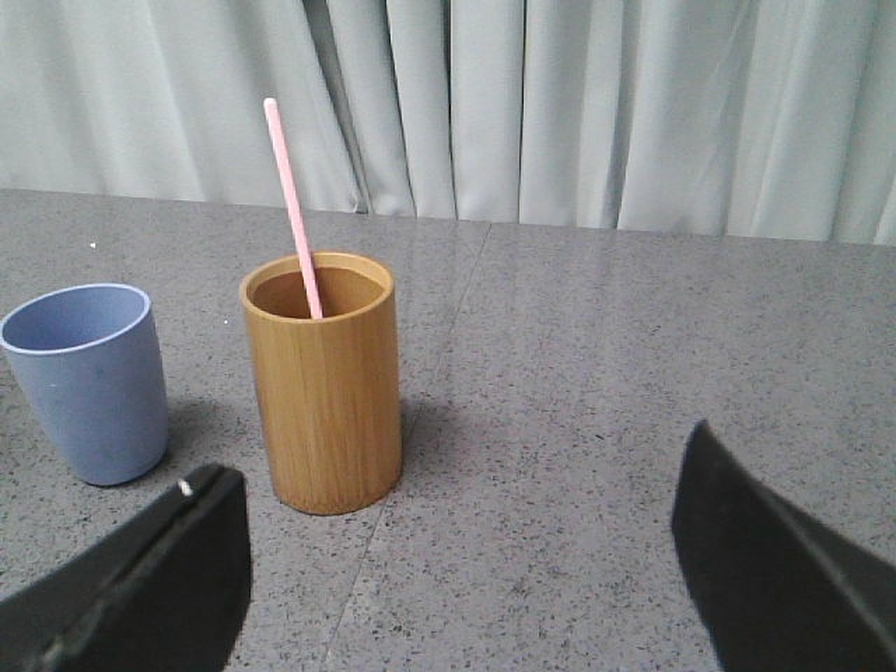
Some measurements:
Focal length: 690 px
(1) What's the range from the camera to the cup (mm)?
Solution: 371 mm
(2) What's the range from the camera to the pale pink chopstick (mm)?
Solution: 385 mm
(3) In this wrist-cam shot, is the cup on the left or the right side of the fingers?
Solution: left
